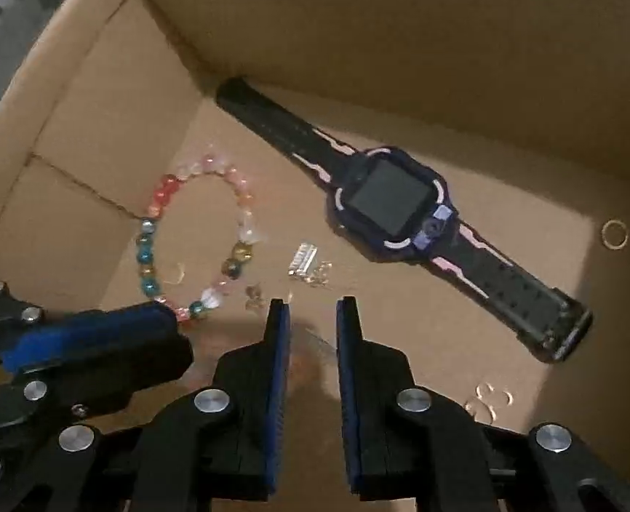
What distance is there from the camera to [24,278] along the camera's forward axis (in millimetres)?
192

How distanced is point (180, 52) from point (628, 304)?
250mm

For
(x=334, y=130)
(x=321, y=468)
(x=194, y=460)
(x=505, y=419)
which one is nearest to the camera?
(x=194, y=460)

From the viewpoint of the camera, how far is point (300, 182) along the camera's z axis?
208mm

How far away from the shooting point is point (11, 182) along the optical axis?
172 mm

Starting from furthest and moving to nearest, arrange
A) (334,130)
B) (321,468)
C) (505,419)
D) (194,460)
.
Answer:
(334,130) → (321,468) → (505,419) → (194,460)

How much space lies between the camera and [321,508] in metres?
0.17

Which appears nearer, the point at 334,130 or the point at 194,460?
the point at 194,460

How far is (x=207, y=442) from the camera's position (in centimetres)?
7.0

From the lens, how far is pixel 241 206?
0.22 meters

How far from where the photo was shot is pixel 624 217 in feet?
0.49

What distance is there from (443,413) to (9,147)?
20.0 centimetres

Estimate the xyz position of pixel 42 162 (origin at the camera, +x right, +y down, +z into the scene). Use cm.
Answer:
(-13.0, -4.1, 18.2)

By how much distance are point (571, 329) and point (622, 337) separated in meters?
0.02

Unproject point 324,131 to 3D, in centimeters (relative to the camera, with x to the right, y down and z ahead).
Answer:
(0.4, -5.9, 20.7)

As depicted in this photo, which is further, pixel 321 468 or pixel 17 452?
pixel 321 468

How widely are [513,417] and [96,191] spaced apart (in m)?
0.22

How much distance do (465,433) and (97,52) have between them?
217 millimetres

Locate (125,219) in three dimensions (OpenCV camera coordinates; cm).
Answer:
(-10.5, -1.9, 23.2)

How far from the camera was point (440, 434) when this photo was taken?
66 millimetres

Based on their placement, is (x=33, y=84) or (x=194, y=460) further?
(x=33, y=84)

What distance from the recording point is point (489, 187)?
0.574 feet

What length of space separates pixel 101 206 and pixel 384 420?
196 millimetres
